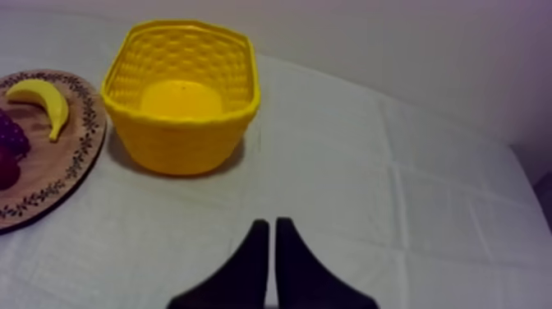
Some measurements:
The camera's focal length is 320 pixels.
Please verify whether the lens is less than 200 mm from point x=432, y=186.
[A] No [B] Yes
[A] No
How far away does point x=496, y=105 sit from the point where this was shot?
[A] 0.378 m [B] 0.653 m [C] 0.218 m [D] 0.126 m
[B] 0.653 m
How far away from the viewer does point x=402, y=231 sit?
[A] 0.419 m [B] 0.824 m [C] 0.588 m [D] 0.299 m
[A] 0.419 m
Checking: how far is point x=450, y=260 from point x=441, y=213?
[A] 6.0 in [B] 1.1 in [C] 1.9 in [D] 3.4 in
[D] 3.4 in
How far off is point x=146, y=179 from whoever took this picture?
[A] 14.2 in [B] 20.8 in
[A] 14.2 in
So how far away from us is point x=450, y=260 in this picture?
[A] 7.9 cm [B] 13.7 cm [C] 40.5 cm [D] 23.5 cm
[C] 40.5 cm
